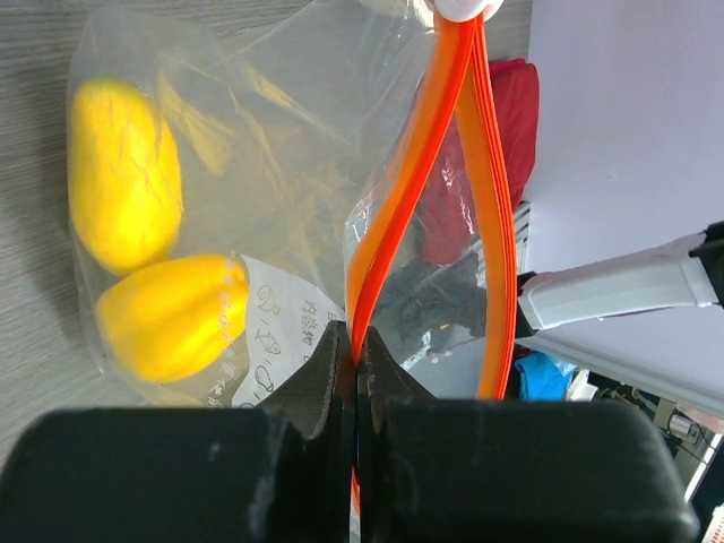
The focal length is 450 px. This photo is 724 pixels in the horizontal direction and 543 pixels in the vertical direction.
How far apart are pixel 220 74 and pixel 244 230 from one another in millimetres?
120

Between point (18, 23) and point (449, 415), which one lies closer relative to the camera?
point (449, 415)

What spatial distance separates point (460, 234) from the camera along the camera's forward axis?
62.1cm

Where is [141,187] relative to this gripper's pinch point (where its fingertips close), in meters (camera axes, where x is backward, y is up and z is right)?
(-0.098, 0.067, -0.120)

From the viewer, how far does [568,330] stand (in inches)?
35.58

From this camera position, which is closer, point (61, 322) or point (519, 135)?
point (61, 322)

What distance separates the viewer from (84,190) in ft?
0.776

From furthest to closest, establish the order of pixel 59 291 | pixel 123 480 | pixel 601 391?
pixel 601 391 → pixel 59 291 → pixel 123 480

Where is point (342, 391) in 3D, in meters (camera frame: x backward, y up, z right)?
(-0.088, -0.023, -0.004)

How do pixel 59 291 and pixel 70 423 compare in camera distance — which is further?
pixel 59 291

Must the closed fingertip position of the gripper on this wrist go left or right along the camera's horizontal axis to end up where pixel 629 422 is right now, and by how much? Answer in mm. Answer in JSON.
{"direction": "right", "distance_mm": 24}

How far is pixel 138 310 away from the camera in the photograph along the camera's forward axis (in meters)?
0.262

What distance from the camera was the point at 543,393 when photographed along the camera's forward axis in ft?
3.121

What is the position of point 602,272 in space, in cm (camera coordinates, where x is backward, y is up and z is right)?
(-47.0, 0.2, 25.5)

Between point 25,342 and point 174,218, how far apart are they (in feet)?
0.400

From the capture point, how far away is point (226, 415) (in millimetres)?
34

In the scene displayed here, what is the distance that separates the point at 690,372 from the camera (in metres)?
0.777

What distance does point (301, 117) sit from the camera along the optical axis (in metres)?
0.388

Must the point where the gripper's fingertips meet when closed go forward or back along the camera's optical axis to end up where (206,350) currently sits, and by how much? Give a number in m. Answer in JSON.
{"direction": "forward", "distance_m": 0.128}

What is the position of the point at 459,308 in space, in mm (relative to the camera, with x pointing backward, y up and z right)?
(-639, -49, 139)

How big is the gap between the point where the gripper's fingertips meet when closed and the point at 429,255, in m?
0.454

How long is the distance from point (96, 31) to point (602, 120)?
0.701 m

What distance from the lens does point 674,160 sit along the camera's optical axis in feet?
2.160

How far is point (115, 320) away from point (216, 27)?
213 mm

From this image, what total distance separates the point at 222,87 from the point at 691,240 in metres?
0.445

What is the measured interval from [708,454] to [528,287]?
1.070 metres

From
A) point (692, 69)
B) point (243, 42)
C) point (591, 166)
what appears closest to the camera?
point (243, 42)
